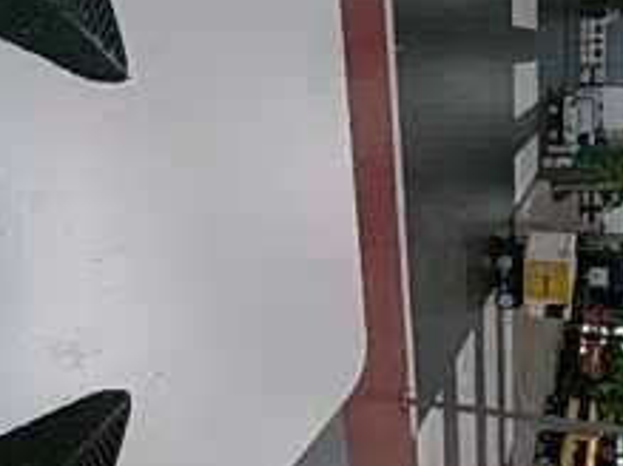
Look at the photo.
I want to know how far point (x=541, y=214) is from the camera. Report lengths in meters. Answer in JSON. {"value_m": 7.71}
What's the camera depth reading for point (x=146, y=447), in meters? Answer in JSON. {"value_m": 0.33}
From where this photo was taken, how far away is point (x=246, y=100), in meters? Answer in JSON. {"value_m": 0.40}
